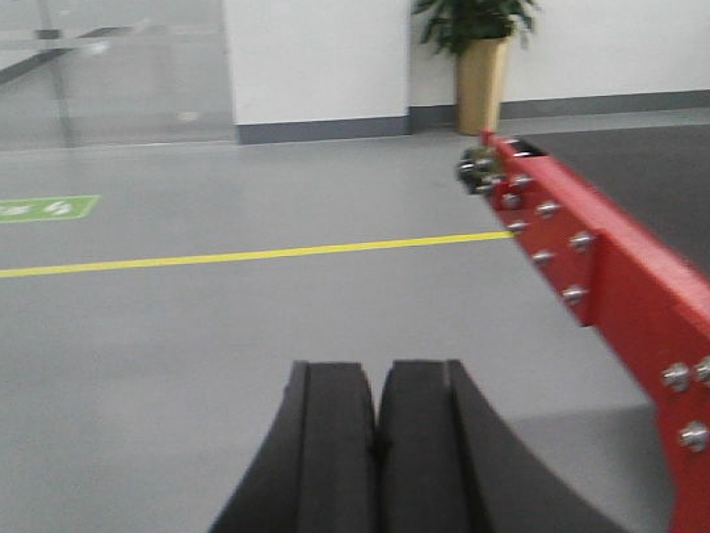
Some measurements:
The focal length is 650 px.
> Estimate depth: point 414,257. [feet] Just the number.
7.3
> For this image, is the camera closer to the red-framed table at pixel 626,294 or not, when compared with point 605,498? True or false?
True
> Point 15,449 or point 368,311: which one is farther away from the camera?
point 368,311
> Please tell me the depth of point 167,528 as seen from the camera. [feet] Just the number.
4.1
